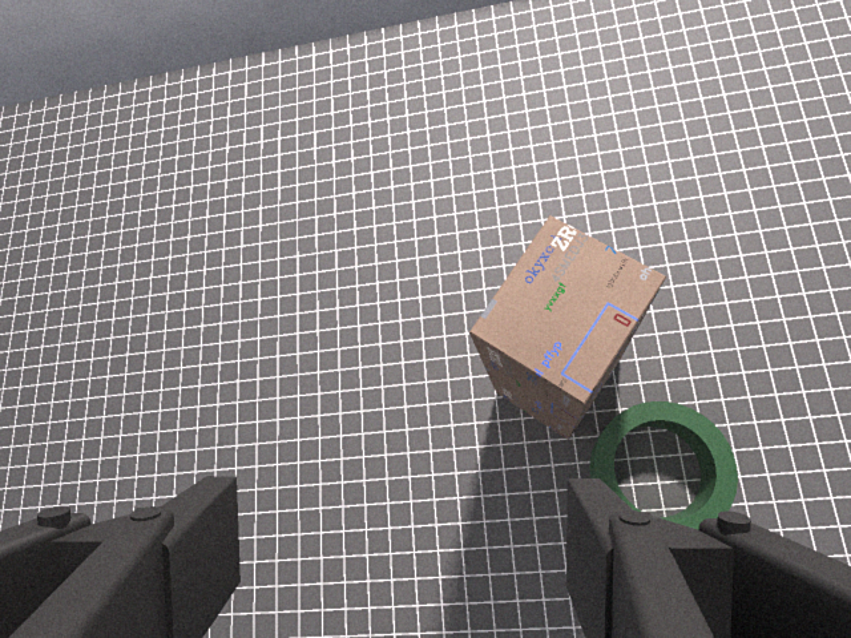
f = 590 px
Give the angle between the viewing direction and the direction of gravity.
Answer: approximately 20°
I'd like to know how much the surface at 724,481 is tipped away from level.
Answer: approximately 1°
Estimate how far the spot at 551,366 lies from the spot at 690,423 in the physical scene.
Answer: approximately 20.1 centimetres
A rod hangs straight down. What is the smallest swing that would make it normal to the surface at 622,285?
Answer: approximately 0°
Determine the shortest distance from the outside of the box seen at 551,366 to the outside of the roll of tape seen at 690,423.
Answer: approximately 2.0 centimetres
